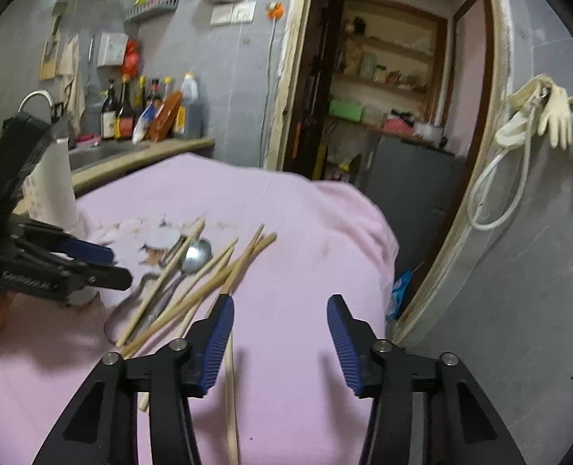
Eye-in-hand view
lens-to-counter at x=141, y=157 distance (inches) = 21
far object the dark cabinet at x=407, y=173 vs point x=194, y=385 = dark cabinet at x=407, y=173
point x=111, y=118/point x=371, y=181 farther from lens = point x=371, y=181
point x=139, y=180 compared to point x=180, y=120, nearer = point x=139, y=180
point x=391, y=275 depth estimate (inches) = 11
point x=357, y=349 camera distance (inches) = 3
